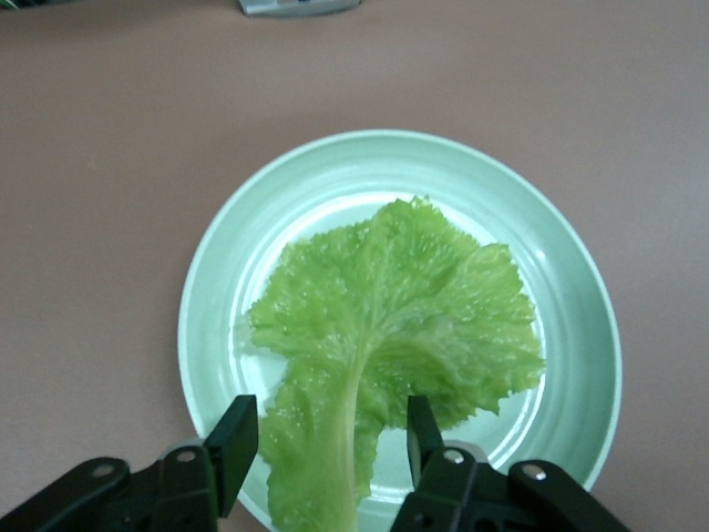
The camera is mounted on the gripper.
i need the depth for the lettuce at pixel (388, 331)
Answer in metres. It's roughly 0.19 m from the lens.
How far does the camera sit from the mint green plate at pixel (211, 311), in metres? The depth is 0.18 m.
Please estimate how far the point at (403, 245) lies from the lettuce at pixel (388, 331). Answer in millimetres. Roughly 44 mm.
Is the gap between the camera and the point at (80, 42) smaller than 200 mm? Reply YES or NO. NO
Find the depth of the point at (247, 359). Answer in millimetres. Its depth is about 183 mm.
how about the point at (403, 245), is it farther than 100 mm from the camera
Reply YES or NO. YES
